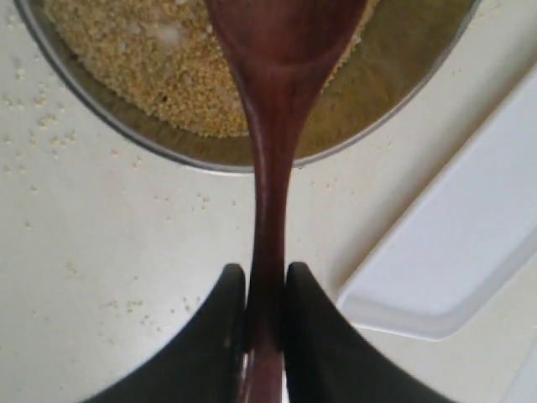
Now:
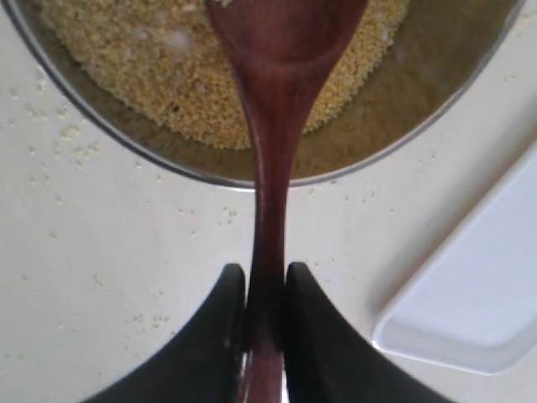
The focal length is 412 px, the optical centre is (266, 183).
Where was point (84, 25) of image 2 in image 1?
[83, 20]
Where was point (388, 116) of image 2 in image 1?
[356, 106]
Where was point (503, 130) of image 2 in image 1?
[448, 119]
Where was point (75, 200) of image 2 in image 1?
[50, 188]
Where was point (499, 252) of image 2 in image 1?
[444, 229]
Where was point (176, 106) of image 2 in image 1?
[165, 96]
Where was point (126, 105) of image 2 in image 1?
[118, 95]
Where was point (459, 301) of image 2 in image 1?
[409, 275]
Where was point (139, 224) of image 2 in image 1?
[115, 211]
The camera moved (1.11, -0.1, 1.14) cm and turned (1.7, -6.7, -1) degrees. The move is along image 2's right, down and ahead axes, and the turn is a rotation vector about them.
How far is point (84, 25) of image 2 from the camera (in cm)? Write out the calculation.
Match in image 1: (83, 20)
Lens distortion: small
Corrected for the turn = (83, 20) rotated by (-1.7, 6.7, 1) degrees = (142, 38)
Parallax in x = 142 - 84 = 58 px
Pixels from centre = 142 - 266 = -124 px
Depth = (focal length * move right - pixels from centre * move ahead) / parallax = (412 * 1.11 - (-124) * 1.14) / 58 = (457.32 - (-141.36)) / 58 = 598.68 / 58 = 10.3 cm
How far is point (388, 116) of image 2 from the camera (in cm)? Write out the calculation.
Match in image 1: (356, 106)
Lens distortion: small
Corrected for the turn = (356, 106) rotated by (-1.7, 6.7, 1) degrees = (409, 118)
Parallax in x = 409 - 388 = 21 px
Pixels from centre = 409 - 266 = 143 px
Depth = (focal length * move right - pixels from centre * move ahead) / parallax = (412 * 1.11 - 143 * 1.14) / 21 = (457.32 - 163.02) / 21 = 294.3 / 21 = 14.0 cm
